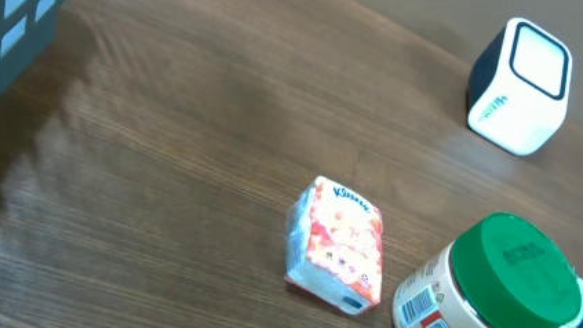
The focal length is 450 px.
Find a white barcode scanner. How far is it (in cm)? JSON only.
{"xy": [521, 72], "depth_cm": 45.2}
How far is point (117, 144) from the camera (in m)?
0.272
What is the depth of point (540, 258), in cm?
23.3
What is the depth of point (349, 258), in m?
0.251
